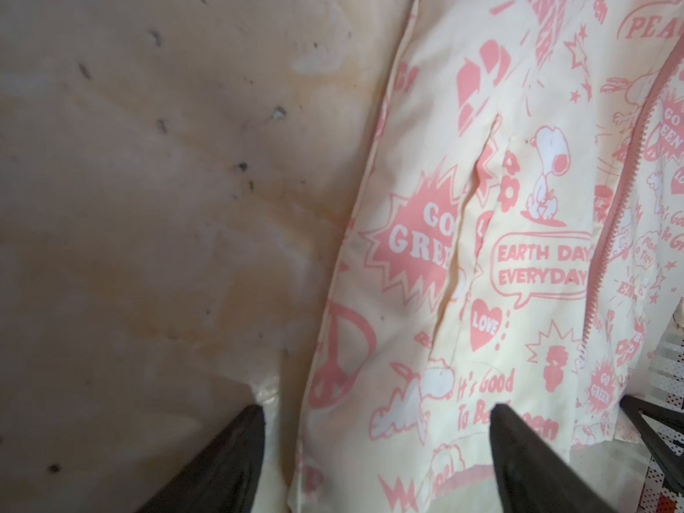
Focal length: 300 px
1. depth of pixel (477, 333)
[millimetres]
Somewhere near 139 mm.
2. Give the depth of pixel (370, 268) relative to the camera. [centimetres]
The depth is 9.8 cm.
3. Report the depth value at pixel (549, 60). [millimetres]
It's 134 mm away.
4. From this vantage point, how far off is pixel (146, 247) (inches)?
Maybe 3.1 in.
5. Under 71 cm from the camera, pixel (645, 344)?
yes
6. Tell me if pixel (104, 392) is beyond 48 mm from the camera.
yes
